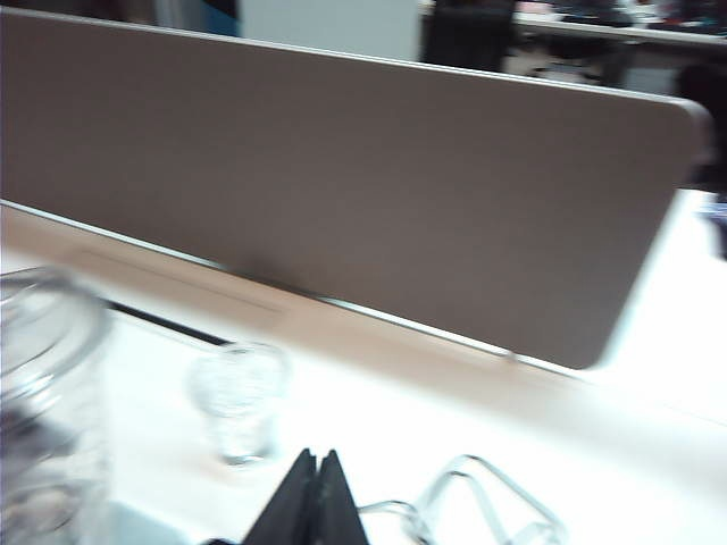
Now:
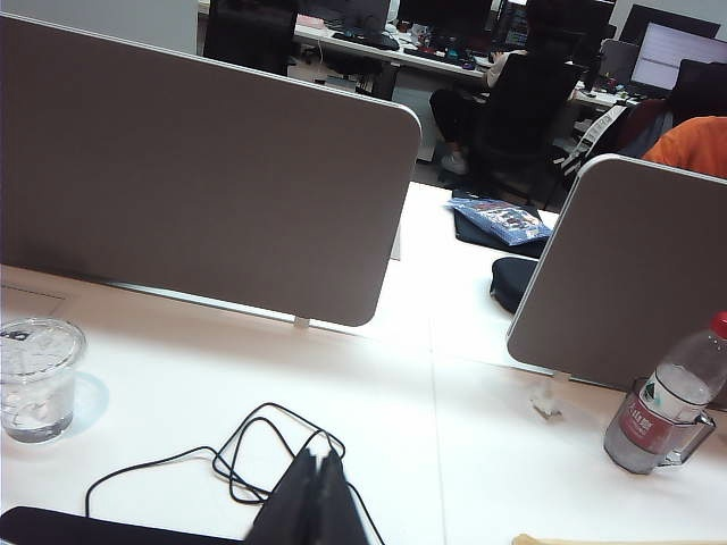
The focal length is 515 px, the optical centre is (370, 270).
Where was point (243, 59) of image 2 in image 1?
[460, 56]
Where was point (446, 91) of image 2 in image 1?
[698, 67]
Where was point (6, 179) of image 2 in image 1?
[235, 198]
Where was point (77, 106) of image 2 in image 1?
[295, 126]
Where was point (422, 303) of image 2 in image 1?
[671, 344]
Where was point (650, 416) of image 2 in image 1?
out of view
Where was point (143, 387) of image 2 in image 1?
[343, 416]
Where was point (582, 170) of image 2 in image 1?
out of view
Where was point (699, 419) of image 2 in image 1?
out of view
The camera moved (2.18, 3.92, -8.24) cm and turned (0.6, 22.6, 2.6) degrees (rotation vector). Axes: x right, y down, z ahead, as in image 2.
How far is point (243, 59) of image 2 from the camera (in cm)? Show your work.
Same point in image 1: (460, 56)
Lens distortion: small
Without the rotation = (460, 56) rotated by (-0.6, -22.6, -2.6) degrees = (244, 60)
Parallax in x = 244 - 243 = 1 px, too small to triangulate
Estimated depth ≈ 305.1 cm
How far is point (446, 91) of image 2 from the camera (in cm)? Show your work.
Same point in image 1: (698, 67)
Lens distortion: small
Without the rotation = (698, 67) rotated by (-0.6, -22.6, -2.6) degrees = (452, 93)
Parallax in x = 452 - 446 = 6 px, too small to triangulate
Estimated depth ≈ 346.8 cm
